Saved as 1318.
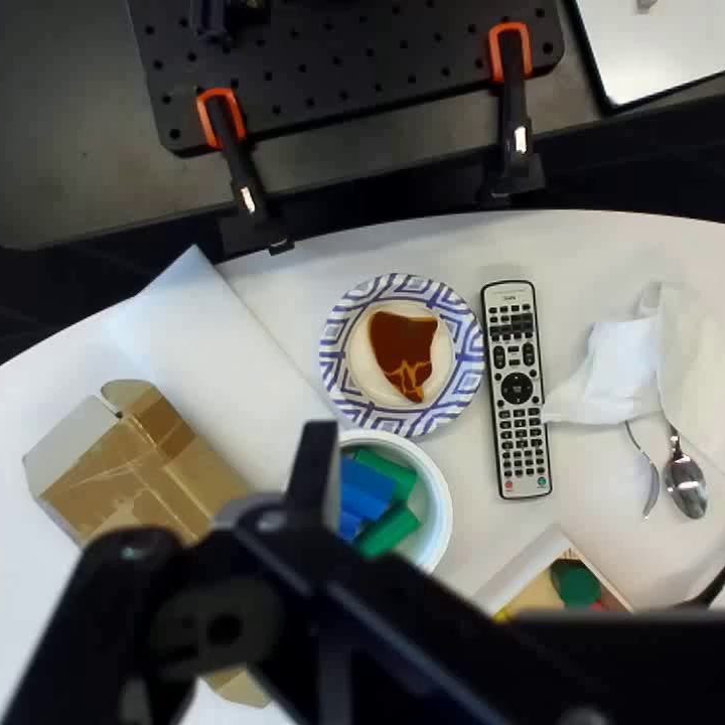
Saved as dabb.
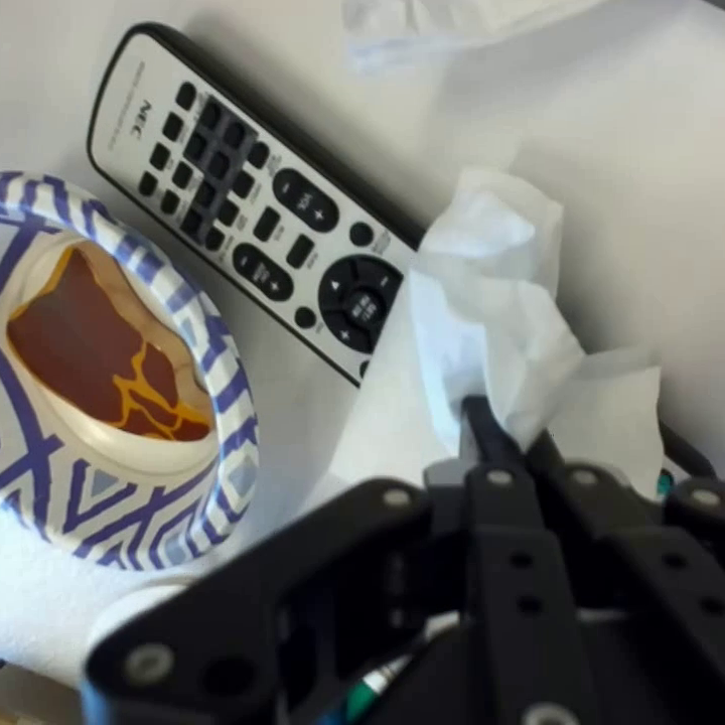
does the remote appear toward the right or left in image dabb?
left
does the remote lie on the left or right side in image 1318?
right
